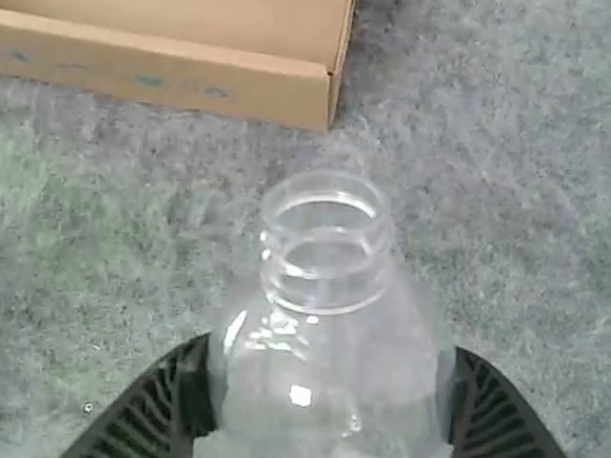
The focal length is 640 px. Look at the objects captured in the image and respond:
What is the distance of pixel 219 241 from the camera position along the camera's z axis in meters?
0.247

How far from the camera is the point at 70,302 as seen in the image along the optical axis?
0.245 meters

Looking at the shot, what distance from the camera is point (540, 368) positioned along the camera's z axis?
239mm

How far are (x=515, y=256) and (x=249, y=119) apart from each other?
0.382ft

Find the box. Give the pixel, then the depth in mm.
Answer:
[149, 73], 226 mm

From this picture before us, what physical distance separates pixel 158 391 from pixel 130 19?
0.642ft

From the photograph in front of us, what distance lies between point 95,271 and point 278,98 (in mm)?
95

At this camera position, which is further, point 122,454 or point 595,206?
point 595,206

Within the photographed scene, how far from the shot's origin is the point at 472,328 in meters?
0.241

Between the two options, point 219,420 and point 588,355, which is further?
point 588,355

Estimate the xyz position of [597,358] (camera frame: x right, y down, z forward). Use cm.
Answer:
(11.1, 4.9, 24.0)

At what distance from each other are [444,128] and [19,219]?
0.167 metres

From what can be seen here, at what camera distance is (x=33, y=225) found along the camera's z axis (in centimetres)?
25.0

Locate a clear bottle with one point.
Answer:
[322,251]

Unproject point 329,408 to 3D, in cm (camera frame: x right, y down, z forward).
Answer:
(0.5, 3.6, 12.7)

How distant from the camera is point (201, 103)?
24.7cm

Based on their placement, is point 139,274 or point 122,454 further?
point 139,274

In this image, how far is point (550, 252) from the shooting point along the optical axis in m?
0.246

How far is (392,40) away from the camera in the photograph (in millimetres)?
262
